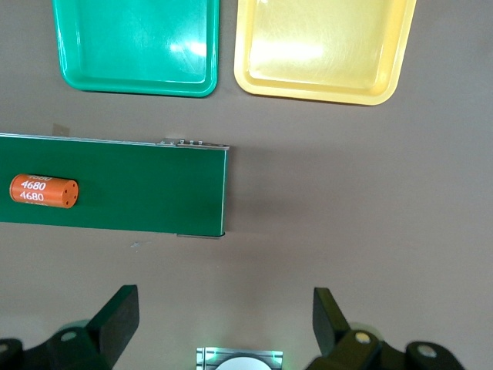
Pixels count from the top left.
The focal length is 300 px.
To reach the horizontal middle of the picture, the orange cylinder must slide right.
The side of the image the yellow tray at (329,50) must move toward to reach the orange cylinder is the left.
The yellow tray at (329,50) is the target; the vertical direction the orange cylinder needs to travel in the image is up.
